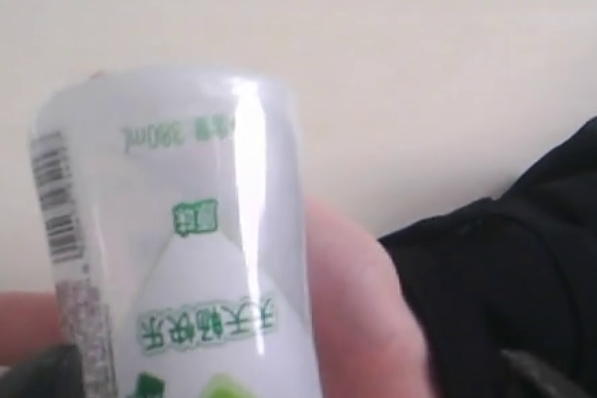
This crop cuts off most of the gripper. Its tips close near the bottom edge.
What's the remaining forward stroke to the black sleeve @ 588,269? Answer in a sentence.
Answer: In the pointing direction, the distance still to close between the jaws and the black sleeve @ 588,269 is 0.086 m.
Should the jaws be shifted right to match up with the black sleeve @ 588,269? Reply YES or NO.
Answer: YES.
